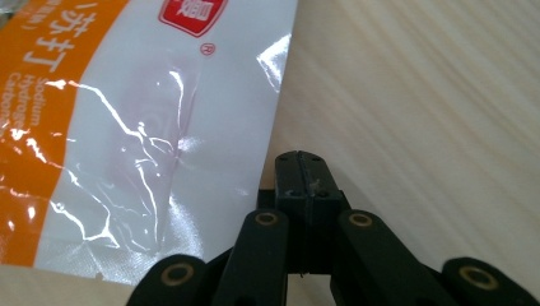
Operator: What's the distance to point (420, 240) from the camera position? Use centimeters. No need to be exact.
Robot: approx. 13 cm
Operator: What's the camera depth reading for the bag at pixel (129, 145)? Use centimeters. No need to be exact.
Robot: approx. 12 cm
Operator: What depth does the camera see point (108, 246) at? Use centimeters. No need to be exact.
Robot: approx. 12 cm
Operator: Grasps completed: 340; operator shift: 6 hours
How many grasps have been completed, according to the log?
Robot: 340 grasps
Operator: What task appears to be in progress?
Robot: The gripper appears to be approaching the plastic packet, possibly to pick it up.
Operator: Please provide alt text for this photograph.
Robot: A black robotic gripper is positioned beside a glossy printed packet on a pale, wood-grained surface.
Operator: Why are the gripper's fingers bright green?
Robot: They are not green; they are black.
